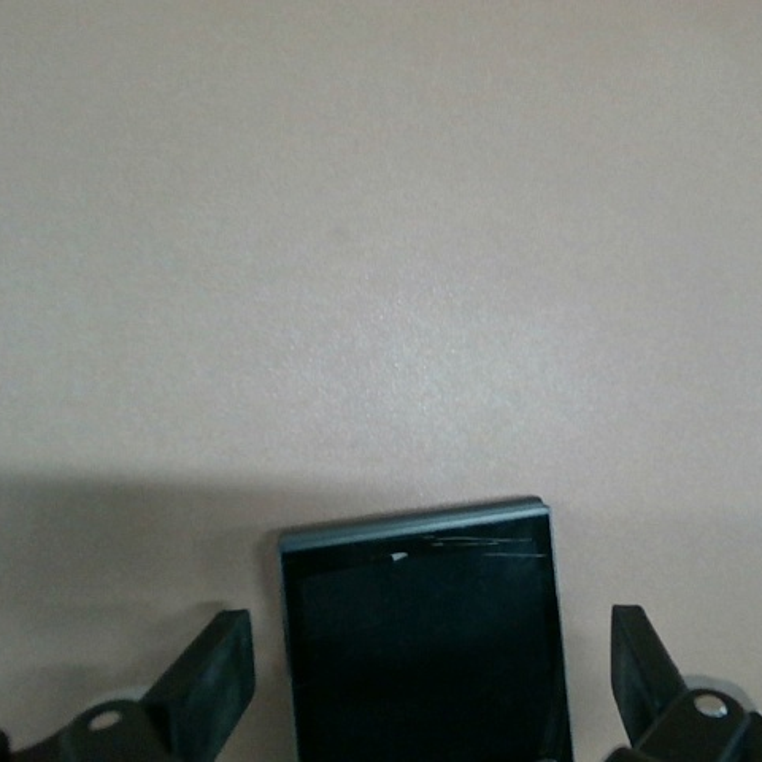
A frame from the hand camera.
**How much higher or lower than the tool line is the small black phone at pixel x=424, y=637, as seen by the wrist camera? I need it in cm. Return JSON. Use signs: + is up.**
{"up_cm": -0.4}

